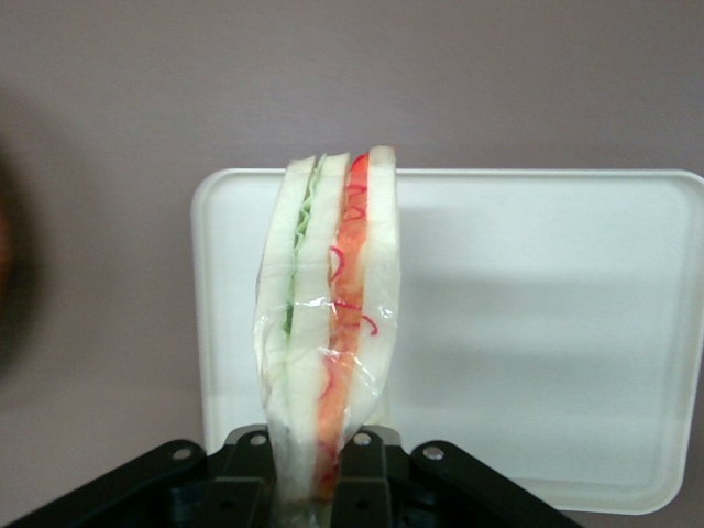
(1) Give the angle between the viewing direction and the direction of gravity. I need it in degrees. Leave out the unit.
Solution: 10
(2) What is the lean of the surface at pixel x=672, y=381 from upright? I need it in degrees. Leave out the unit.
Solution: 90
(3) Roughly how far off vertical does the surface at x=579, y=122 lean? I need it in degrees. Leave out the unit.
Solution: 90
